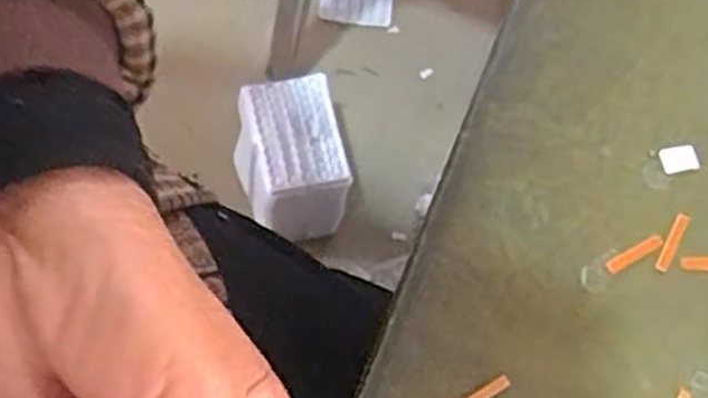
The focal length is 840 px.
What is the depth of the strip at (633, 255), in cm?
27.8
